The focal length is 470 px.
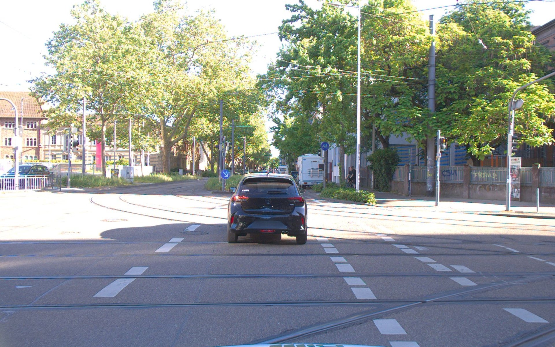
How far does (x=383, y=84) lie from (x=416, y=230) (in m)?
17.8

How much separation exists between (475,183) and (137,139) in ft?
120

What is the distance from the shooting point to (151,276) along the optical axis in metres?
6.94

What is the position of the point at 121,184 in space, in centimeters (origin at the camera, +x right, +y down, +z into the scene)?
(-1350, 108, 3930)

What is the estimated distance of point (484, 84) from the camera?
89.7 ft

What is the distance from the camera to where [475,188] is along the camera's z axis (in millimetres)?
26139

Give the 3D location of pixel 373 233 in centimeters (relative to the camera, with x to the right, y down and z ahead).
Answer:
(223, 147, 1142)

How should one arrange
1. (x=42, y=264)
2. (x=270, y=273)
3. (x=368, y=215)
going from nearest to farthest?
1. (x=270, y=273)
2. (x=42, y=264)
3. (x=368, y=215)

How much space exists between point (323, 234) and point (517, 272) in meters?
4.91

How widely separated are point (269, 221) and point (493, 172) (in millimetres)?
20281

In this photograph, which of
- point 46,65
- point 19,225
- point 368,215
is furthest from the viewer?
point 46,65

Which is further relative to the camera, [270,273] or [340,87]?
[340,87]

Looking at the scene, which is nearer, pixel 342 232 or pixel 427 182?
pixel 342 232

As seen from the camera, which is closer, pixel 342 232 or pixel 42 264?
pixel 42 264

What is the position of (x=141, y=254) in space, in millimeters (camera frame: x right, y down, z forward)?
(-2586, 1481, 8606)

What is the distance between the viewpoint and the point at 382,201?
23610 millimetres

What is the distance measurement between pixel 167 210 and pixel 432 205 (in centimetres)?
1201

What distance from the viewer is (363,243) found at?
1005 centimetres

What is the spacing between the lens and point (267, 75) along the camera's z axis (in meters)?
37.6

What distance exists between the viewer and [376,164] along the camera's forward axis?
3342 centimetres

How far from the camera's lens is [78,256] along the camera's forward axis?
8.45 metres

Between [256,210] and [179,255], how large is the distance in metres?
1.64

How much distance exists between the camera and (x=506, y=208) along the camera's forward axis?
64.4ft
